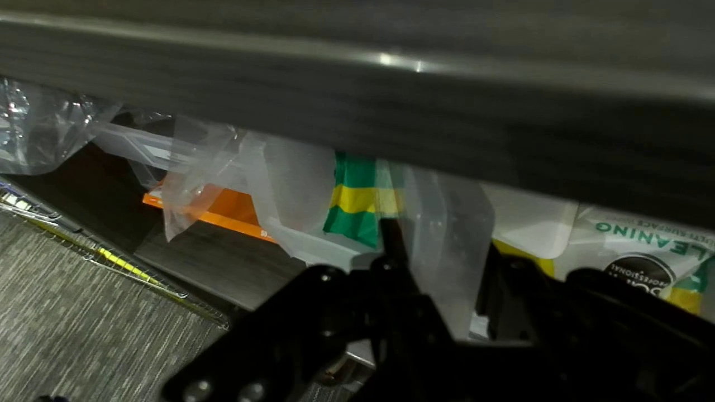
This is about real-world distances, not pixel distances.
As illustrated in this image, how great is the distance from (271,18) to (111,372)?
229.5 centimetres

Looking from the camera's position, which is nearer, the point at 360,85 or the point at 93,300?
the point at 360,85

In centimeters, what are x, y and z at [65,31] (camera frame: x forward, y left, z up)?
(9.6, 6.9, 4.0)

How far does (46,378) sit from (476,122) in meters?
2.60

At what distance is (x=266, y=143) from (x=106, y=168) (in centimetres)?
33.0

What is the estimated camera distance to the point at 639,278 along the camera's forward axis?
0.662ft

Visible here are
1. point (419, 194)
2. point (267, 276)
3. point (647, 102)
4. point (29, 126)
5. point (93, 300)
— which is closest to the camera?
point (647, 102)

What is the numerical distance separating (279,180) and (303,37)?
0.23m

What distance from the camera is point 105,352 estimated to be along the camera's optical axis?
1.97m

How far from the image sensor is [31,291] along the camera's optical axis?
2.31 meters

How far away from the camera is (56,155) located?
39.0 cm

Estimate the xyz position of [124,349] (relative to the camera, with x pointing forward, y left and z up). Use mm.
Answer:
(1943, 1107, -706)

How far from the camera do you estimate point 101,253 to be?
43.32 inches

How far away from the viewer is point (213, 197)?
1.120ft

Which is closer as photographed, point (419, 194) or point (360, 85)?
point (360, 85)

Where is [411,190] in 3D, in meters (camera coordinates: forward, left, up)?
(0.140, -0.018, 0.004)

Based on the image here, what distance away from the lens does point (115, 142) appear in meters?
0.43

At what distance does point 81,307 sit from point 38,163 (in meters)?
2.20

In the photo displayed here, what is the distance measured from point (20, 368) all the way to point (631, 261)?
271.2cm

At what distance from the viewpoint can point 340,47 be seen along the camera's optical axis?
65mm

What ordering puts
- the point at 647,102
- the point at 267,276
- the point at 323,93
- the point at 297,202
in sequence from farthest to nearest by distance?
1. the point at 267,276
2. the point at 297,202
3. the point at 323,93
4. the point at 647,102

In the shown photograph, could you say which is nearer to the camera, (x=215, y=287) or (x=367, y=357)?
(x=367, y=357)

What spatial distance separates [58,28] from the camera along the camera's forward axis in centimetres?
9.7
